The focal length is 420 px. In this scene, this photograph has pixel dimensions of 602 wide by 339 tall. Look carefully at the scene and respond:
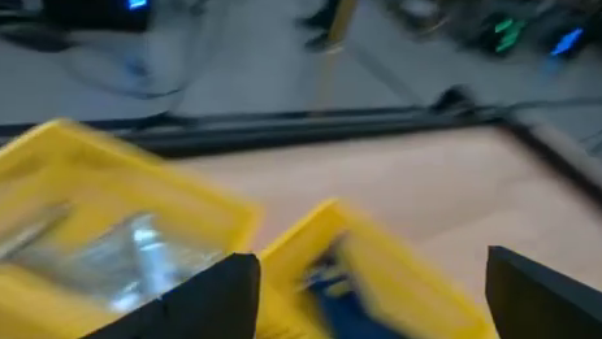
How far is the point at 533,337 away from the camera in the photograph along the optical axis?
0.262 feet

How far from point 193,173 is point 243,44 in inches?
96.81

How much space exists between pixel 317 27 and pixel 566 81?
133.70 inches

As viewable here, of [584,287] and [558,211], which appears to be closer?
[584,287]

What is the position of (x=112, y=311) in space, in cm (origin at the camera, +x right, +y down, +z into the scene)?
(-10.2, 7.7, 23.2)

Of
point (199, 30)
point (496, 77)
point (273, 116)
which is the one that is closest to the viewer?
point (273, 116)

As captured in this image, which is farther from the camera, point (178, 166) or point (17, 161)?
point (178, 166)

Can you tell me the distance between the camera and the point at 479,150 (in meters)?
0.624

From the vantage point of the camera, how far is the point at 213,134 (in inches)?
15.97

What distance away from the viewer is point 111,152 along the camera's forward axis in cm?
29.4

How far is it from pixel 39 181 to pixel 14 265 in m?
0.073

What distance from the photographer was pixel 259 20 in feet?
10.118

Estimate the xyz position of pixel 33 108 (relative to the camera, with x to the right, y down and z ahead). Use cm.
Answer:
(-99.9, -22.7, 165.5)

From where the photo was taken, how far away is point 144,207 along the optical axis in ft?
1.022

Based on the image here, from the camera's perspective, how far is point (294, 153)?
1.496ft

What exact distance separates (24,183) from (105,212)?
5.3 cm

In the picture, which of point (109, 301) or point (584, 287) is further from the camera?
point (109, 301)

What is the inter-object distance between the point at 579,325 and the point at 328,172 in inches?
15.15

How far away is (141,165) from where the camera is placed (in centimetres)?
29.6

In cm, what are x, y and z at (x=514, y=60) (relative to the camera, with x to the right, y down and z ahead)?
(247.8, -126.9, 475.5)

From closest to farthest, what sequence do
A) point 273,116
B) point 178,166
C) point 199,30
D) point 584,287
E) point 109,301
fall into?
1. point 584,287
2. point 109,301
3. point 178,166
4. point 273,116
5. point 199,30

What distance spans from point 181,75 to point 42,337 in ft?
6.861

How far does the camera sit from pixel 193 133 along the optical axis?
0.395m
